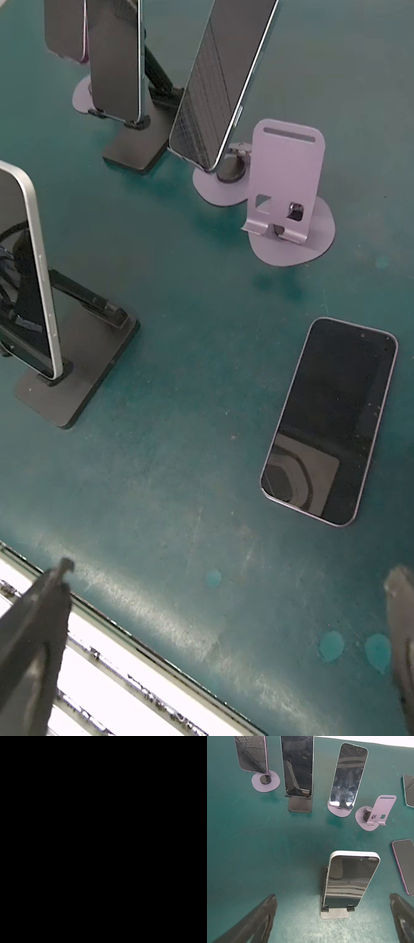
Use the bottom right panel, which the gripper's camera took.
What is the distance between the camera and the black phone stand seen at (334, 913)? Use cm.
Answer:
27.6 cm
The white-edged phone seen at (350, 879) — depth? Use cm.
Answer:
17.7 cm
the surface at (319, 743) or the surface at (260, 742) nearer to camera
Answer:
the surface at (260, 742)
What depth would a depth sensor at the camera report for the surface at (367, 881)? Use cm.
Answer:
17.6 cm
The surface at (211, 901) is how far from the camera? Use cm.
Answer:
30.5 cm
Please give distance of the white-edged phone seen at (350, 879) from the black phone stand seen at (334, 913). Use cm.
Answer:
14.5 cm
Checking: how far is the surface at (353, 772) from my camera right now? Use cm.
Answer:
28.0 cm
